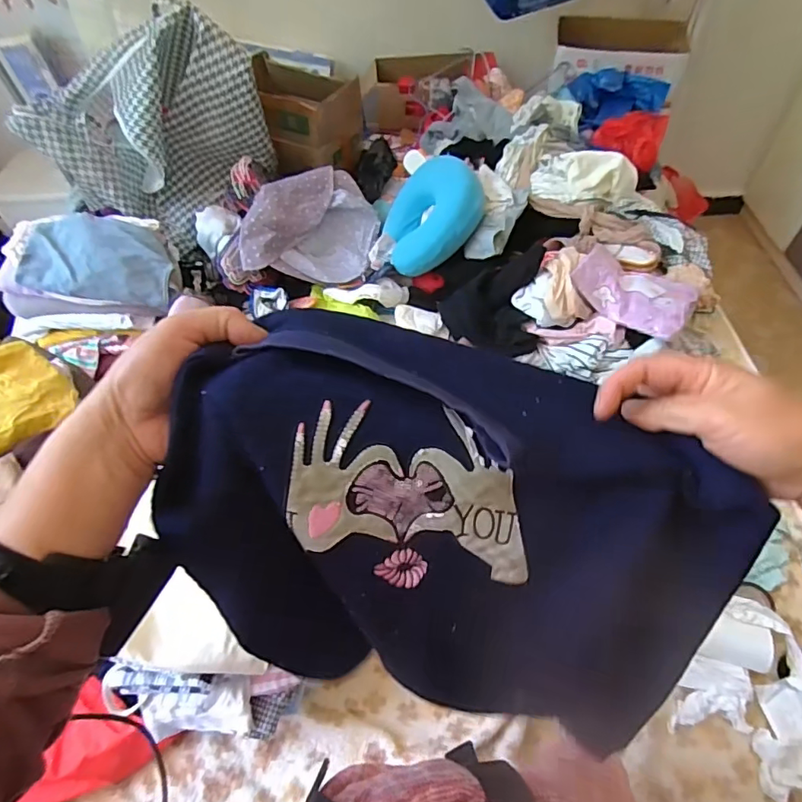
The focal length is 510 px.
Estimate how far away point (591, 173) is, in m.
1.153
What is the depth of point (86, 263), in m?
1.060
